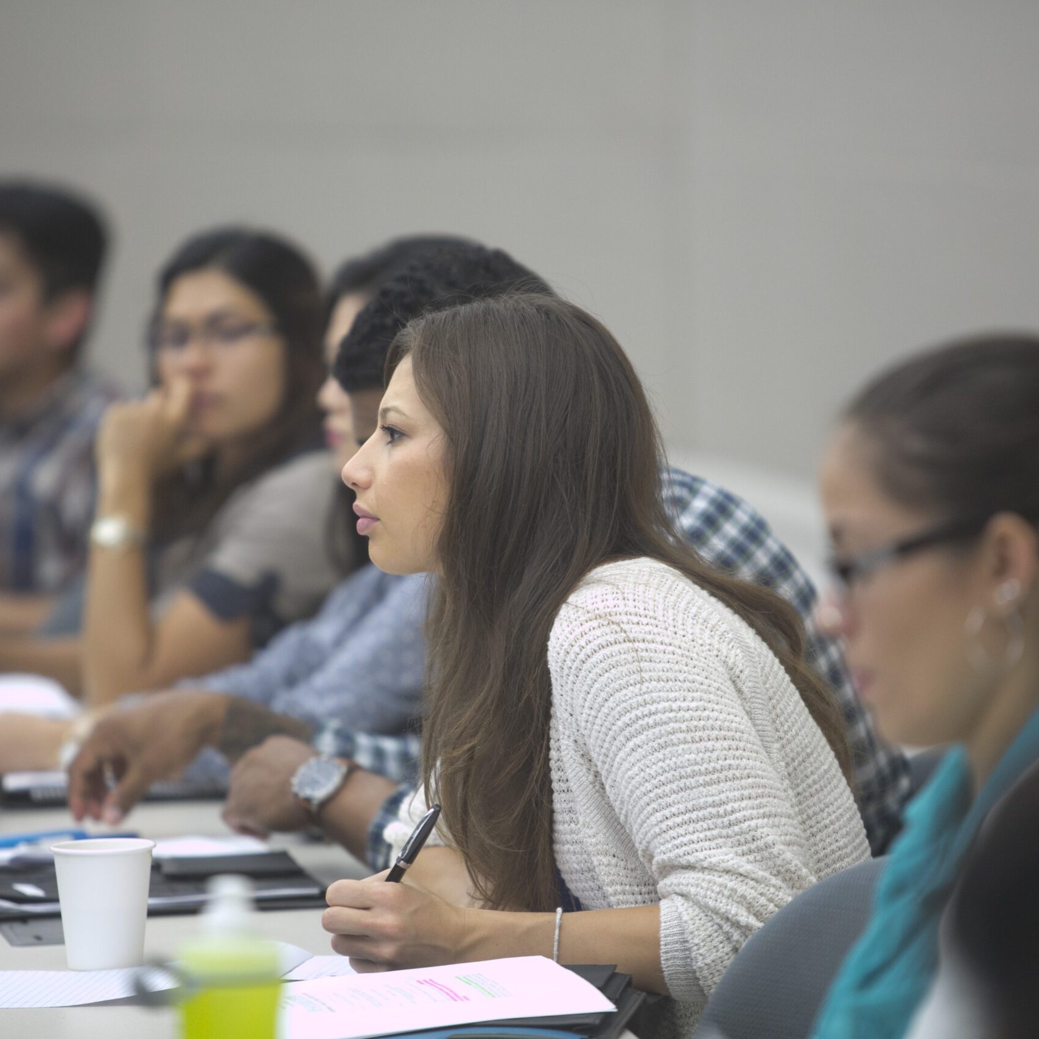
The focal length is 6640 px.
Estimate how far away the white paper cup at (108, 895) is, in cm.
502.2
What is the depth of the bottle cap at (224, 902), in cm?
462.9
